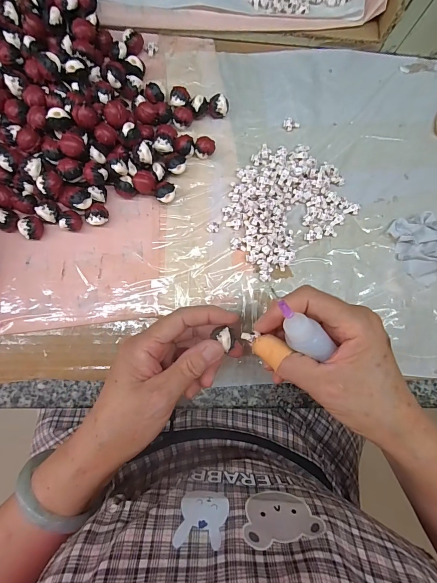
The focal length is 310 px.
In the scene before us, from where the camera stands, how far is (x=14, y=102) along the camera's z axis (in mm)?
268

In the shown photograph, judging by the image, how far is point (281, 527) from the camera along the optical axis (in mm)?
197

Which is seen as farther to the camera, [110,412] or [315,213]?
[315,213]

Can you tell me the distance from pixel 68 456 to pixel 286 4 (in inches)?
18.02

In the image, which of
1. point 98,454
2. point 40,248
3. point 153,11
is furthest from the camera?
point 153,11

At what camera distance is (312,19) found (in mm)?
327

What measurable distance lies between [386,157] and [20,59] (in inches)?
14.72

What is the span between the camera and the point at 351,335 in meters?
0.196

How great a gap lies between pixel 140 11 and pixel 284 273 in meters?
0.304

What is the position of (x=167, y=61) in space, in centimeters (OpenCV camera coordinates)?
(-5.4, -24.3, 32.7)

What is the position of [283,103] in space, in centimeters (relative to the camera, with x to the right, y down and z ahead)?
(7.0, -20.0, 33.0)

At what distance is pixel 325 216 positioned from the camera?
1.027ft

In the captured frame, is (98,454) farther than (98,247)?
No

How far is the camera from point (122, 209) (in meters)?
0.301

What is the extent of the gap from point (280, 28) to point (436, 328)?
1.159ft

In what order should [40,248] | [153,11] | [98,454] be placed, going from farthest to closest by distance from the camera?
1. [153,11]
2. [40,248]
3. [98,454]

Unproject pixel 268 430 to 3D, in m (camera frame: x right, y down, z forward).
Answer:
(0.056, 0.156, 0.346)

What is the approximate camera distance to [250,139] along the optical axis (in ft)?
1.065

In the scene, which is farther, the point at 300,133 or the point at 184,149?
the point at 300,133

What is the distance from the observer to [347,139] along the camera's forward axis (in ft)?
1.096

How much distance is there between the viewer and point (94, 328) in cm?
28.1

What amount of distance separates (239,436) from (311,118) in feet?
1.140

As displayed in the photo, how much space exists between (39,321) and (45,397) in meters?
0.068
